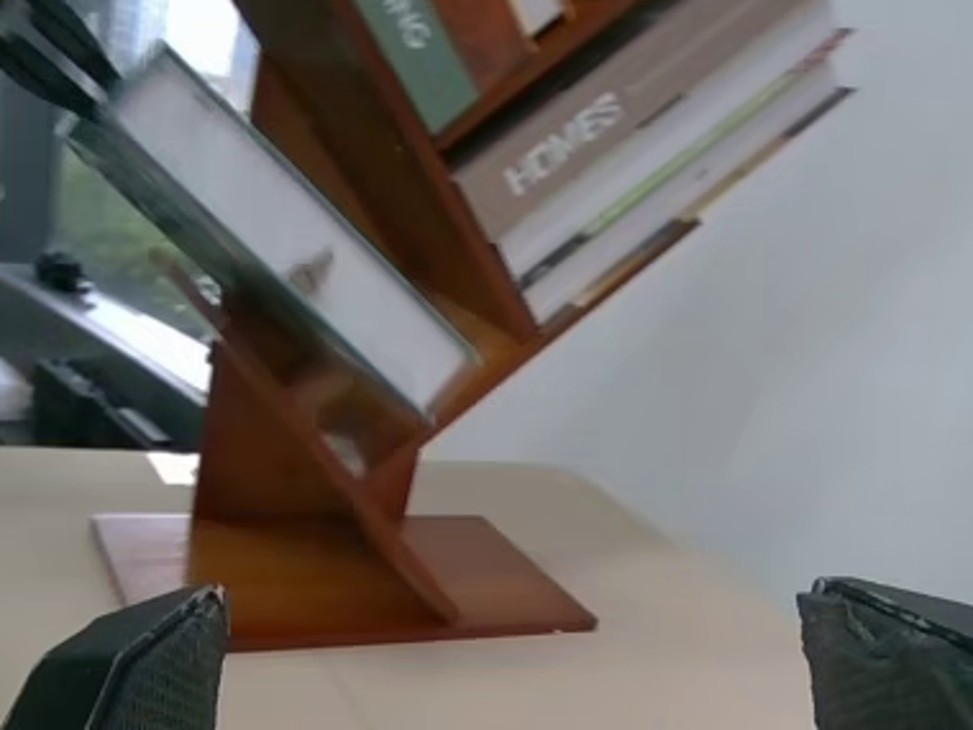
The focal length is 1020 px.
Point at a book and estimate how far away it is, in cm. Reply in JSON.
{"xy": [270, 213], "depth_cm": 43.2}
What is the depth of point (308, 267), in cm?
44.5
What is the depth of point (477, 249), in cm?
42.8
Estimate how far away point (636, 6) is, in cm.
39.9
